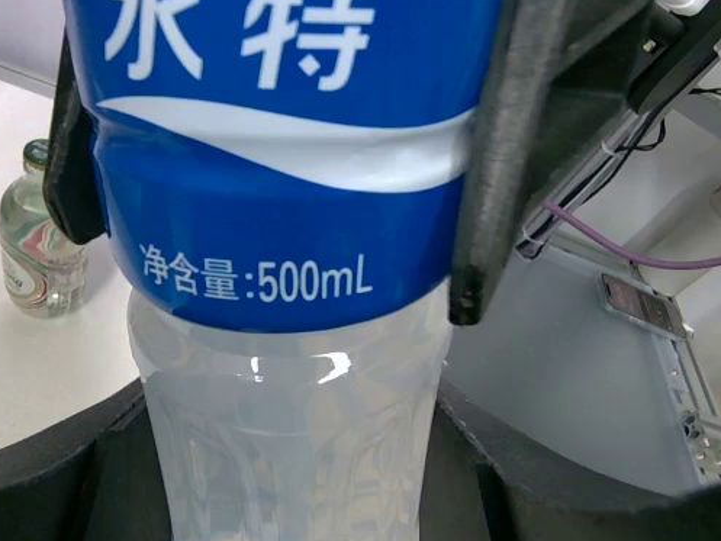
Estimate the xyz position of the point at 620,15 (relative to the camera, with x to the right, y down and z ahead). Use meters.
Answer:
(0.047, -0.046, 0.108)

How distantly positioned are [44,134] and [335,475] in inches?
26.17

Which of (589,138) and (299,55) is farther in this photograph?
(589,138)

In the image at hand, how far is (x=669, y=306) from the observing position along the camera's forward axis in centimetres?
90.3

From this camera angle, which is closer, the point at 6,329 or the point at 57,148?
the point at 57,148

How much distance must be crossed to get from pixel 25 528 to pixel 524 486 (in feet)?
0.193

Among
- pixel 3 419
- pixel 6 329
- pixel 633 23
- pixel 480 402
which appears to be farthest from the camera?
pixel 480 402

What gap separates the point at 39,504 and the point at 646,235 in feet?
3.264

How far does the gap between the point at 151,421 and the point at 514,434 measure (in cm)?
6.6

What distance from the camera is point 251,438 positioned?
0.084 metres

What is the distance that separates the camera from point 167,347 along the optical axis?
8.2 centimetres

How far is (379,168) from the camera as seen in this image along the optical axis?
0.063 meters

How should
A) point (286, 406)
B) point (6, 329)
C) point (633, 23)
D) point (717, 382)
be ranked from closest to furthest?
1. point (286, 406)
2. point (633, 23)
3. point (6, 329)
4. point (717, 382)

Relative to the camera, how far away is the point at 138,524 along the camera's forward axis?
0.097 metres

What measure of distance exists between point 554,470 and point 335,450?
1.23 inches

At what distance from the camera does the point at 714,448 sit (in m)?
0.734

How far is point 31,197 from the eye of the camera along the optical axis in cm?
39.6

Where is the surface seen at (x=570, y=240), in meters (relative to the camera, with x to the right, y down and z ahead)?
(0.326, -0.046, 0.908)

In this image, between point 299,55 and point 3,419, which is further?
point 3,419

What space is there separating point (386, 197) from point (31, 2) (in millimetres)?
775

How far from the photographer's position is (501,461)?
81 mm

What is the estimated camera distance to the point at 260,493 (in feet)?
0.292

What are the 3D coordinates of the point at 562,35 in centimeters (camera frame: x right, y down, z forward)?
(2.5, -3.0, 7.5)
